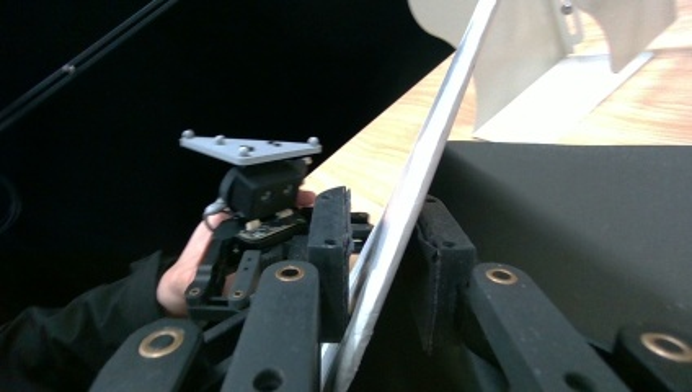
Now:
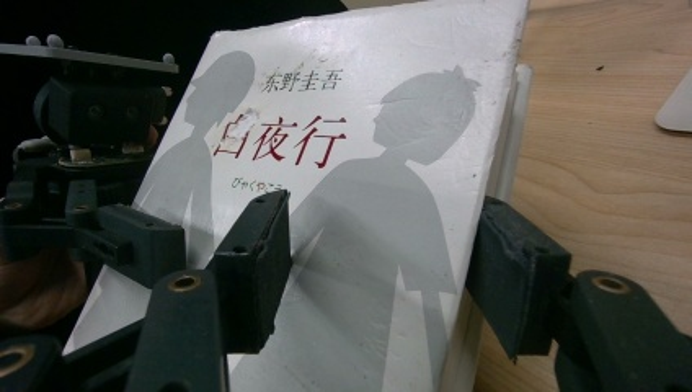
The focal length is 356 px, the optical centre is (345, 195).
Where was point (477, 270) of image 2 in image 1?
on the gripper
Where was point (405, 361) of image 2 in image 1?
out of view
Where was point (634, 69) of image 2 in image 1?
out of view
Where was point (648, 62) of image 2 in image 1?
out of view
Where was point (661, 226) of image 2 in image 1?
out of view
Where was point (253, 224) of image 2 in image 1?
on the gripper
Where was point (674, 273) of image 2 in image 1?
out of view
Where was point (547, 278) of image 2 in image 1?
on the gripper
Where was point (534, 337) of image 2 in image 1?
on the gripper
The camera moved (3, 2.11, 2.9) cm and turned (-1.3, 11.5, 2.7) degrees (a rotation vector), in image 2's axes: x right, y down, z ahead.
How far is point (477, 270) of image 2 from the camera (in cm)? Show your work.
In image 1: it moves with the camera, so can't triangulate
Depth ≈ 8.3 cm
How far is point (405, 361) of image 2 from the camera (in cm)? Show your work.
In image 1: out of view, so can't triangulate
Depth ≈ 7.7 cm
